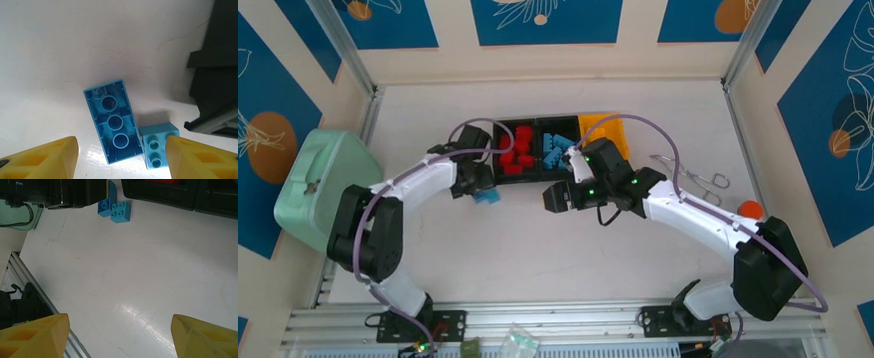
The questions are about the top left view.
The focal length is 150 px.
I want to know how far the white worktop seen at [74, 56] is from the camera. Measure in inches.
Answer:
5.1
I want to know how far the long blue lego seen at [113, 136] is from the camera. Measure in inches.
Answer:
4.6
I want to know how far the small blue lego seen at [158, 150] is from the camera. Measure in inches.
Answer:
4.8
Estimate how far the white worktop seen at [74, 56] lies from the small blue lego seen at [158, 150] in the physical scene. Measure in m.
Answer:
0.108
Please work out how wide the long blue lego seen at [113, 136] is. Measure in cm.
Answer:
3.1
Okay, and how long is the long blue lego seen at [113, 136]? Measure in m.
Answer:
0.064
